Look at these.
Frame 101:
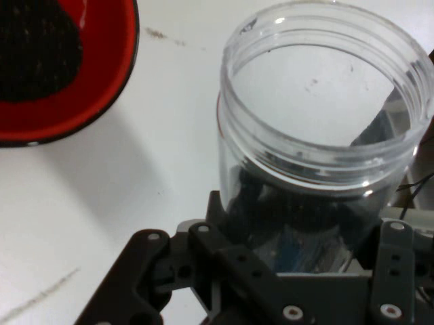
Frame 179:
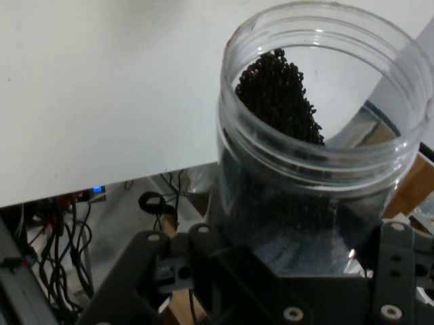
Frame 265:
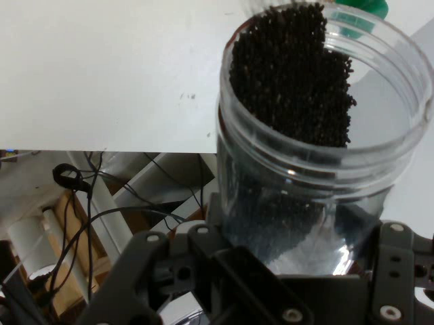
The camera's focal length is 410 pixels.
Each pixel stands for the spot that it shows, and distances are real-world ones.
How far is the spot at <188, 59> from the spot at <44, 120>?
The spot at <188, 59> and the spot at <44, 120> are 14.5 cm apart.
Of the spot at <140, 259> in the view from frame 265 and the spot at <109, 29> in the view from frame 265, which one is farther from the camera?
Seen from the camera, of the spot at <109, 29> in the view from frame 265 and the spot at <140, 259> in the view from frame 265 the further one is the spot at <109, 29> in the view from frame 265.
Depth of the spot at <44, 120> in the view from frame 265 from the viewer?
The depth of the spot at <44, 120> in the view from frame 265 is 35.8 cm.
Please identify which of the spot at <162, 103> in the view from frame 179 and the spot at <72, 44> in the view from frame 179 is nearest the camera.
From the camera's viewpoint, the closer of the spot at <162, 103> in the view from frame 179 and the spot at <72, 44> in the view from frame 179 is the spot at <72, 44> in the view from frame 179.
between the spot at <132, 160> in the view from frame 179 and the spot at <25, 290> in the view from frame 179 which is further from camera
In terms of distance to the camera, between the spot at <132, 160> in the view from frame 179 and the spot at <25, 290> in the view from frame 179 the larger belongs to the spot at <25, 290> in the view from frame 179.
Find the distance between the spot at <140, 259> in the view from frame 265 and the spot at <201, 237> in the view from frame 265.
Straight-line distance, the spot at <140, 259> in the view from frame 265 to the spot at <201, 237> in the view from frame 265: 2.3 cm.
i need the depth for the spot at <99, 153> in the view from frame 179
The photo places the spot at <99, 153> in the view from frame 179 at a depth of 37.0 cm.
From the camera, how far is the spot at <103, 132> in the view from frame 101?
The estimated depth of the spot at <103, 132> in the view from frame 101 from the camera is 31.0 cm.
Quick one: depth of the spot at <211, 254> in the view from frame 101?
The distance between the lens and the spot at <211, 254> in the view from frame 101 is 12.4 cm.
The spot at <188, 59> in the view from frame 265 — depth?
Measured from the camera, the spot at <188, 59> in the view from frame 265 is 40.4 cm away.
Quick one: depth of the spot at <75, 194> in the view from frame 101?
From the look of it, the spot at <75, 194> in the view from frame 101 is 29.5 cm from the camera.
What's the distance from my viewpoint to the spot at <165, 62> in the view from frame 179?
Relative to the camera, the spot at <165, 62> in the view from frame 179 sits at a depth of 34.7 cm.
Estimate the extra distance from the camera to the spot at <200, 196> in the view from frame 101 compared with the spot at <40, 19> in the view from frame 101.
The range offset of the spot at <200, 196> in the view from frame 101 beyond the spot at <40, 19> in the view from frame 101 is 10.3 cm.
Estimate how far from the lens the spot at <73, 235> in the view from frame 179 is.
In camera coordinates, the spot at <73, 235> in the view from frame 179 has a depth of 70.3 cm.
